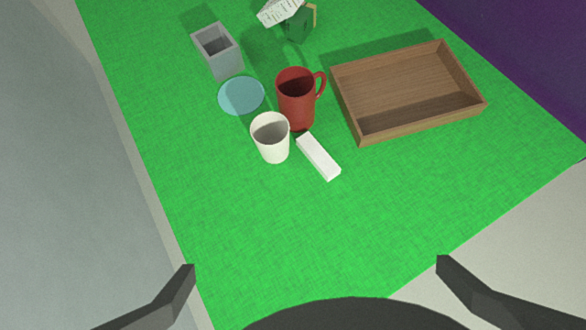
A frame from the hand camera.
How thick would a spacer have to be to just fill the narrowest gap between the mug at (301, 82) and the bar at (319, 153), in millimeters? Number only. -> 14
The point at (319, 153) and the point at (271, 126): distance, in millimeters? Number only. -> 99
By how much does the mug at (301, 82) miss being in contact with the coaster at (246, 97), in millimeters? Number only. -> 48
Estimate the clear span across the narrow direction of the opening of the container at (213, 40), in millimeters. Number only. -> 53
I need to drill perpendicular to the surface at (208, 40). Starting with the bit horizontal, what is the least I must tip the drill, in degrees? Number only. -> 0
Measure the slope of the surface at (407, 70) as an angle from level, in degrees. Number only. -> 0
